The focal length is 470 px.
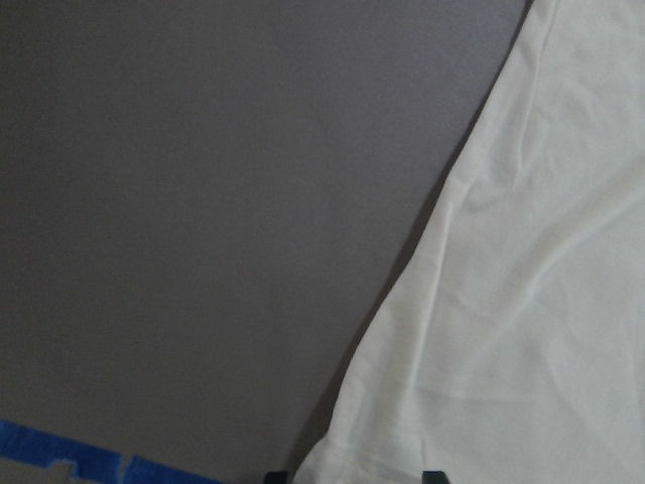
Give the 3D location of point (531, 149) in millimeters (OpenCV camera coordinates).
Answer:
(80, -36, 180)

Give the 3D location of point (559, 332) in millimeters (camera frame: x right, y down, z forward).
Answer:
(93, 34, 184)

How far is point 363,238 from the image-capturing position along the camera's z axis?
16.3 cm

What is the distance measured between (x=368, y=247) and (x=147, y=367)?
82 mm

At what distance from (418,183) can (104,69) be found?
0.108m

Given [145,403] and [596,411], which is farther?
[596,411]

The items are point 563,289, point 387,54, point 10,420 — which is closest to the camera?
point 10,420

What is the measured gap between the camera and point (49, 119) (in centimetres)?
13.7

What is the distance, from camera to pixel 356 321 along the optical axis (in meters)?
0.163

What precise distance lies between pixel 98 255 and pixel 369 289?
0.088 metres

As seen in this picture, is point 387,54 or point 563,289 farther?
point 563,289

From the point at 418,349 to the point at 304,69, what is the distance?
0.343ft

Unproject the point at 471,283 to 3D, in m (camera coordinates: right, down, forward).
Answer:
(0.055, 0.014, 0.173)

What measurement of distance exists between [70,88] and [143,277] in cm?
6.0

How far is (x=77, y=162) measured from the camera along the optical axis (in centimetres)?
13.9

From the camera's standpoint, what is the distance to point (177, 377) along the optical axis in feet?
0.487

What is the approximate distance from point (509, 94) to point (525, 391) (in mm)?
114

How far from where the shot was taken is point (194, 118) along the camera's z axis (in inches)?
5.81

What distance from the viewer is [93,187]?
0.141 metres

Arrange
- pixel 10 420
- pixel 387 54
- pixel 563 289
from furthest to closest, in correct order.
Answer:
pixel 563 289 > pixel 387 54 > pixel 10 420

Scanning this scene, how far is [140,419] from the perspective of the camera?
0.146 m

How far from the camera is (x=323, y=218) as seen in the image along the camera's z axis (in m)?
0.159
